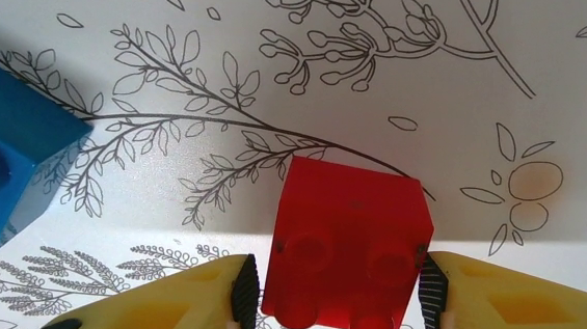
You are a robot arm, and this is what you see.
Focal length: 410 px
the blue brick near x=42, y=138 offset from fingertips along pointing direction	7 millimeters
gripper-frame vertical shift to the blue brick near x=42, y=138	32 millimeters up
the blue brick near x=42, y=138 offset from gripper (L/R)	63 millimeters left
